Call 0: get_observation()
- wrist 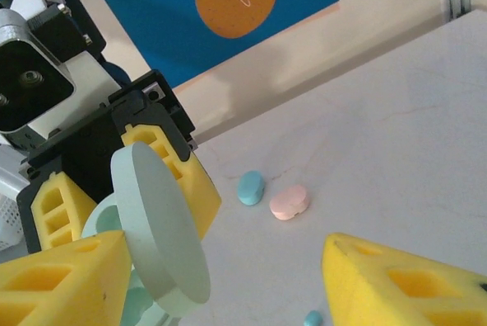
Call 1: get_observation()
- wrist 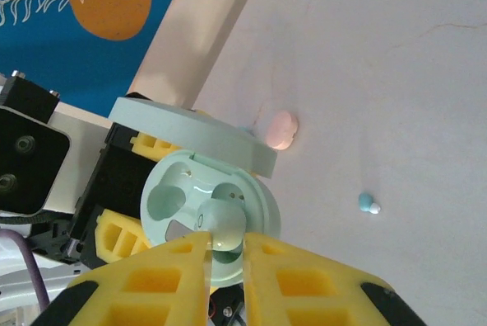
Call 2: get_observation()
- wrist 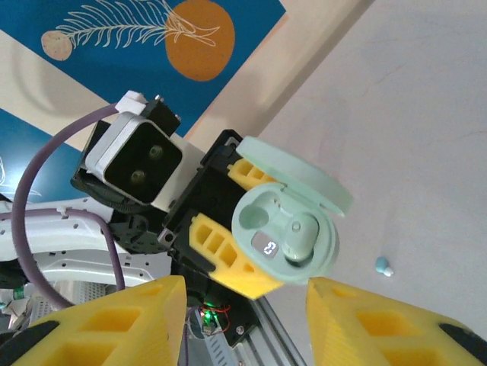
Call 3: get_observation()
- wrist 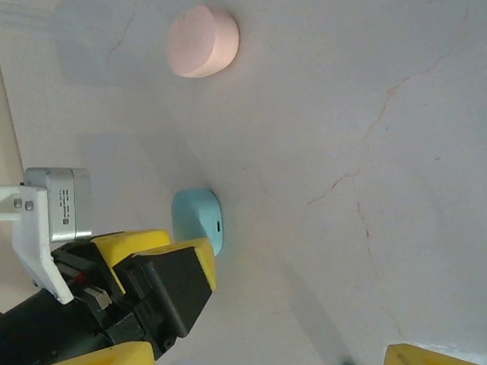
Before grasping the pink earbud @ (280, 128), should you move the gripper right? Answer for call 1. Yep
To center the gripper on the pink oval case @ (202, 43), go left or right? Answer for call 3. left
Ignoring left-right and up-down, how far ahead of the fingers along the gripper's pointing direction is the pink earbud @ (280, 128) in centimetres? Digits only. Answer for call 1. 38.3
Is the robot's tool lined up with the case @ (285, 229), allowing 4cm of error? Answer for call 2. Yep
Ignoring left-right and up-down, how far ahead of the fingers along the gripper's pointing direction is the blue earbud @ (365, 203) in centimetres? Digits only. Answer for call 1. 23.4
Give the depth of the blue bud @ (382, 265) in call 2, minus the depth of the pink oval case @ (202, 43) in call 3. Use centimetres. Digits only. 15.3
